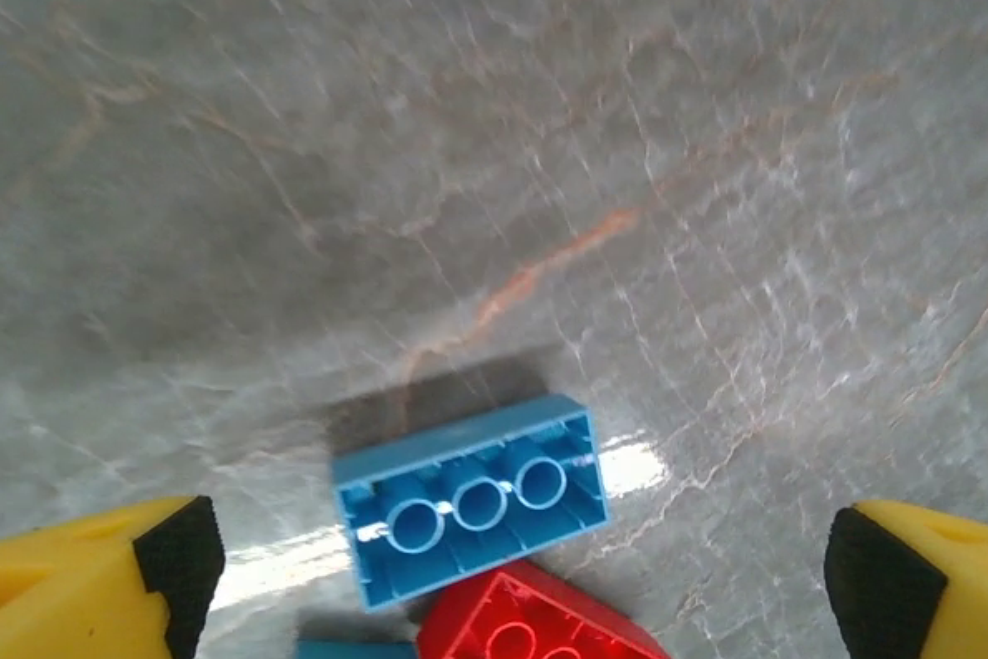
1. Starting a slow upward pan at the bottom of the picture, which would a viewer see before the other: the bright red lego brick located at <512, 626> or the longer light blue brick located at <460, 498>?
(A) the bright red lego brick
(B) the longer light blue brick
A
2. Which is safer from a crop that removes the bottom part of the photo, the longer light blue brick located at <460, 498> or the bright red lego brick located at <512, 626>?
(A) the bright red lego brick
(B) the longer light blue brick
B
